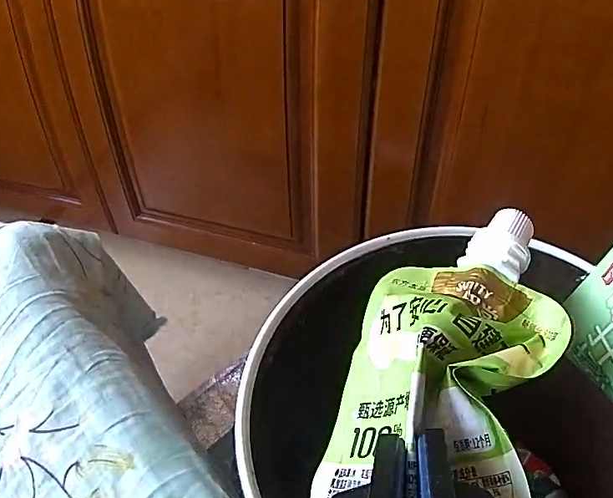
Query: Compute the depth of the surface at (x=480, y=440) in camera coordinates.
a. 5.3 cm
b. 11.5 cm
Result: b. 11.5 cm
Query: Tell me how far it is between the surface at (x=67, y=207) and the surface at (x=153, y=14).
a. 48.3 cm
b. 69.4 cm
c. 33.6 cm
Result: a. 48.3 cm
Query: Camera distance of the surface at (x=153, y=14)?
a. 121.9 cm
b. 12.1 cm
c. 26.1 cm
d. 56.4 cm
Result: d. 56.4 cm
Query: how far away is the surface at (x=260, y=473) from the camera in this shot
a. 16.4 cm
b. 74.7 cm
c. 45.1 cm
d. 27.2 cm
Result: a. 16.4 cm
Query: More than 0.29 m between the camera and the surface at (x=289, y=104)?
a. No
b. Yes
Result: b. Yes
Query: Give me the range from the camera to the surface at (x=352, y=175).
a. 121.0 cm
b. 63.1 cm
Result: b. 63.1 cm
